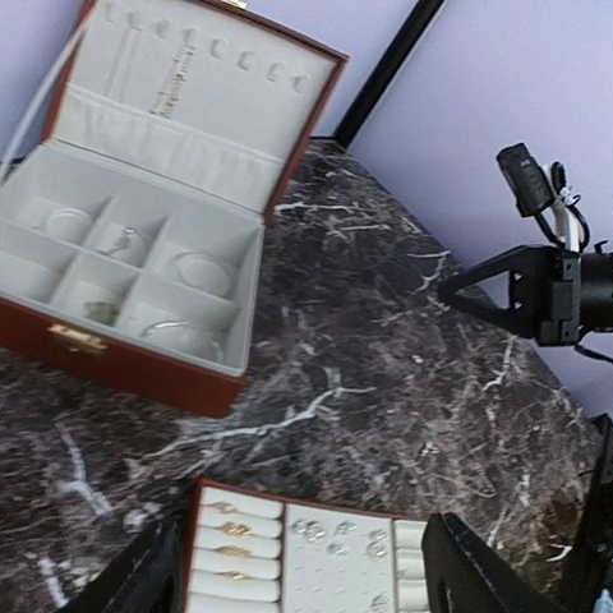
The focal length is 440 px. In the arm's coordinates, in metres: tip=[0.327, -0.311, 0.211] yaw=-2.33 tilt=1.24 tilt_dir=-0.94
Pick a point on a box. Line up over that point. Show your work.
Box: pixel (105, 261)
Spot straight below the gripper: (155, 599)
Offset right in the image ≈ -0.091 m
Offset up in the image ≈ 0.225 m
Image right, in the arm's axes = (cos(yaw), sin(yaw)) = (cos(-2.33), sin(-2.33)) = (-0.688, -0.725)
Image up, in the arm's axes = (-sin(yaw), cos(yaw)) = (0.725, -0.688)
Move = offset right * image right + offset up * image up = -0.091 * (-0.688, -0.725) + 0.225 * (0.725, -0.688) = (0.226, -0.089) m
New position = tip + move = (0.327, -0.311) + (0.226, -0.089) = (0.553, -0.400) m
Length of the move = sqrt(0.226^2 + (-0.089)^2) = 0.243 m
Lined up before moving (within 0.02 m)? 0.243 >= 0.02, so no
